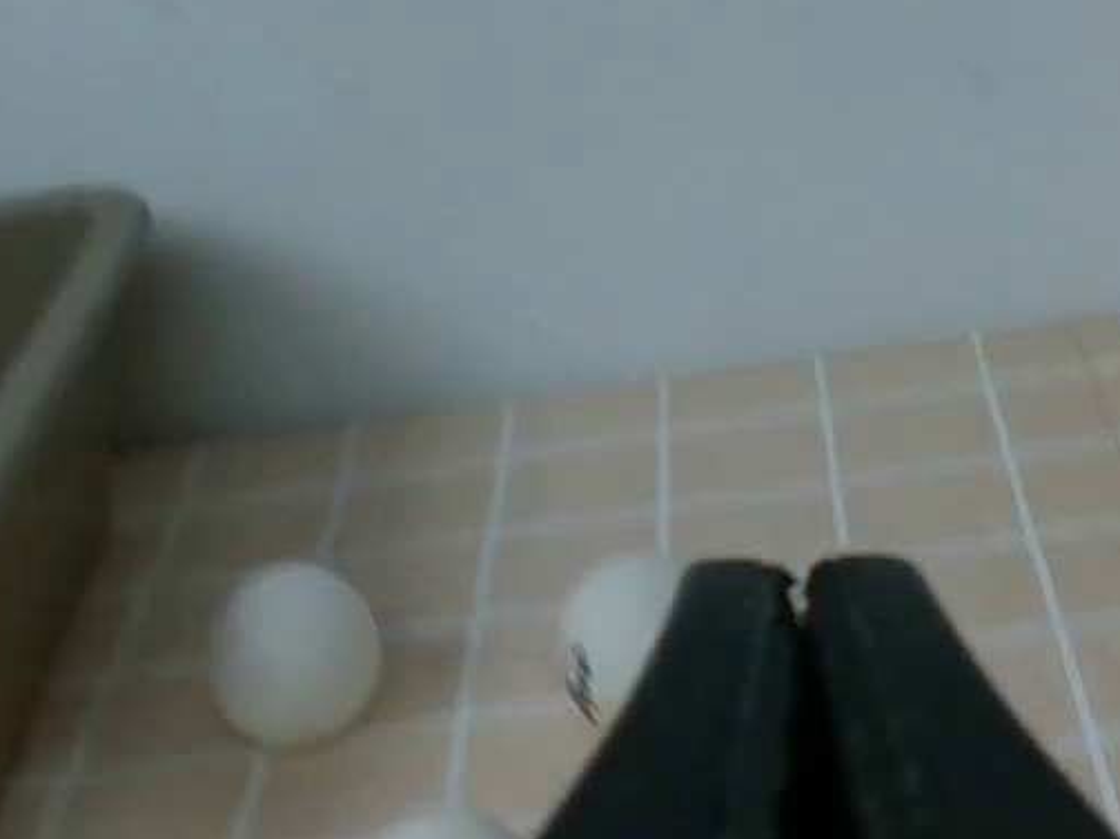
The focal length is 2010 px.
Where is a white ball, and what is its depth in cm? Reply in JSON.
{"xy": [299, 646], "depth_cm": 45.9}
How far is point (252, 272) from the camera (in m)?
0.611
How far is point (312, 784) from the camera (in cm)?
46.4
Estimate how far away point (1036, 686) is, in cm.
45.6
